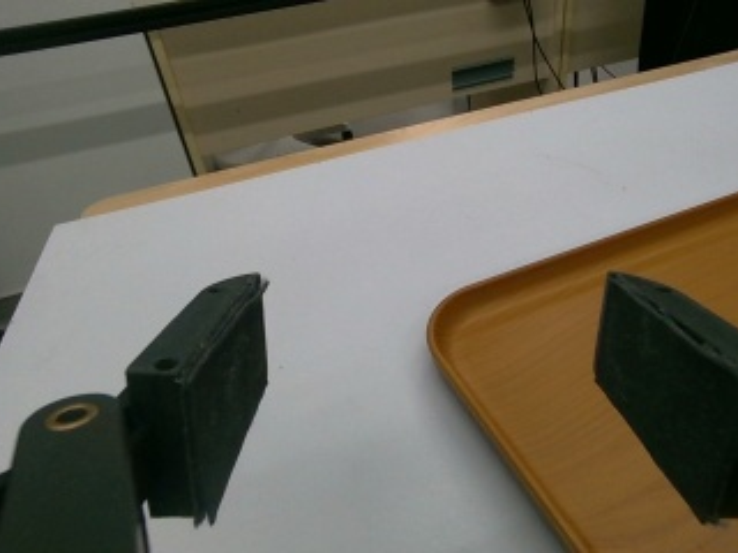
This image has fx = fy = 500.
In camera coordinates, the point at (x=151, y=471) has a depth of 7 centimeters.
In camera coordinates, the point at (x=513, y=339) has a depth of 21 centimeters.
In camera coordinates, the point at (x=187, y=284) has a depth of 28 centimeters.
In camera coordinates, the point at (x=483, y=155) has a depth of 38 centimeters.
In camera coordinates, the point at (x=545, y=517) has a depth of 15 centimeters.
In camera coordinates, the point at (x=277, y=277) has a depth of 28 centimeters.
